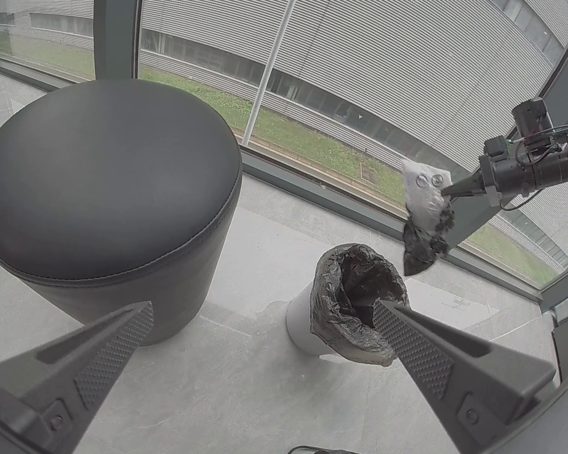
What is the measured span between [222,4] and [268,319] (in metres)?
0.920

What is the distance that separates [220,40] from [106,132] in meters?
0.627

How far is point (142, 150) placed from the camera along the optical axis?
0.194 m

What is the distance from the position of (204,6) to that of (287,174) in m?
0.668

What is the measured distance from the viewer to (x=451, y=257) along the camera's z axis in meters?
1.023

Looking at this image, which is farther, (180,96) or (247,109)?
(247,109)

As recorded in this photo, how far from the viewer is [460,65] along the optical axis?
50.5 centimetres

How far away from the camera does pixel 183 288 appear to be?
25.0 centimetres

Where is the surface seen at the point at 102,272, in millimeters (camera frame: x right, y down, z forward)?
(-125, 37, 137)

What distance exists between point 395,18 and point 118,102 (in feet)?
2.323

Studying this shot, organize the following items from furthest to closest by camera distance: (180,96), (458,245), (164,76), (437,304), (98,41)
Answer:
1. (458,245)
2. (437,304)
3. (164,76)
4. (98,41)
5. (180,96)

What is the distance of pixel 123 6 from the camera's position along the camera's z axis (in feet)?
1.409

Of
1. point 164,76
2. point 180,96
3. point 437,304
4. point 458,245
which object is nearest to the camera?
point 180,96

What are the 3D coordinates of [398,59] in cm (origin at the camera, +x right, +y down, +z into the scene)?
(34.9, -47.2, 53.9)

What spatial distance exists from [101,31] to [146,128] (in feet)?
2.271

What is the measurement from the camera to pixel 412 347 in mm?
76

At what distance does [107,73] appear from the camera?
0.560 meters

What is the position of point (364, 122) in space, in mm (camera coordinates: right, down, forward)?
(276, -341, 712)

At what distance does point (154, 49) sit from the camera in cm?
60.7

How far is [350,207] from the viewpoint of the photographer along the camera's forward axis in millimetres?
926

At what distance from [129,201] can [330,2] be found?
0.705 m

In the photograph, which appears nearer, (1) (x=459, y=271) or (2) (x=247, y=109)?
(2) (x=247, y=109)
